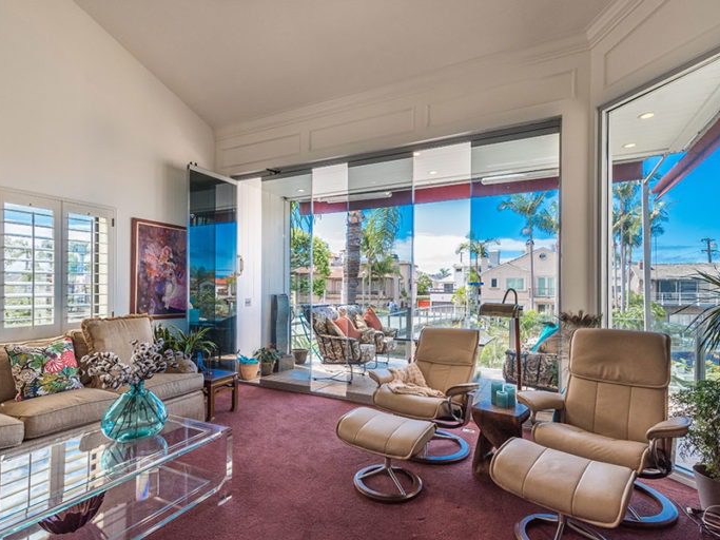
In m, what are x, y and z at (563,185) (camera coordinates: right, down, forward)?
(1.79, -0.75, 3.61)

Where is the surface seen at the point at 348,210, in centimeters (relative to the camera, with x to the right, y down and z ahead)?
(-15, -75, 509)

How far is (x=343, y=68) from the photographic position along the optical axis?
13.9 feet

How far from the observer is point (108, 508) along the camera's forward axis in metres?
2.30

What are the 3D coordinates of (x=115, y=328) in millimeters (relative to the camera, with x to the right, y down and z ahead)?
(-2218, 530, 3619)

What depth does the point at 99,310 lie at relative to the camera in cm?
408

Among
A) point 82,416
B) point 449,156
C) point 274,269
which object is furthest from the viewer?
point 274,269

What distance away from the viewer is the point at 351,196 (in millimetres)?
5073

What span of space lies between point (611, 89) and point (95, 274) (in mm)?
4992

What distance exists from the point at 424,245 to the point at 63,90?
4.30 m

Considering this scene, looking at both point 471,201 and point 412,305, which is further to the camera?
point 412,305

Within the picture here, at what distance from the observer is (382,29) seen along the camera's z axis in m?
3.70

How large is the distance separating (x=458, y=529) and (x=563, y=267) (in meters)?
2.35

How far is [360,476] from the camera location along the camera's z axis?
2761 mm

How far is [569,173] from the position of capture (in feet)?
11.8

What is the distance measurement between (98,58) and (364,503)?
476cm

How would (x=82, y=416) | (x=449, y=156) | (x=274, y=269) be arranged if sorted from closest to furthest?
(x=82, y=416) → (x=449, y=156) → (x=274, y=269)

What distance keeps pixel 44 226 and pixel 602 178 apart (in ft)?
16.0

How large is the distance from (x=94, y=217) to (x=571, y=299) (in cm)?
460

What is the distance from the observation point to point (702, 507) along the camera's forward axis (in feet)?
7.85

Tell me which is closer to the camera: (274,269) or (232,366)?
(232,366)

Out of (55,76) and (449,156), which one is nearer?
(55,76)

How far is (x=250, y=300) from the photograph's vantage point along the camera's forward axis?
594cm
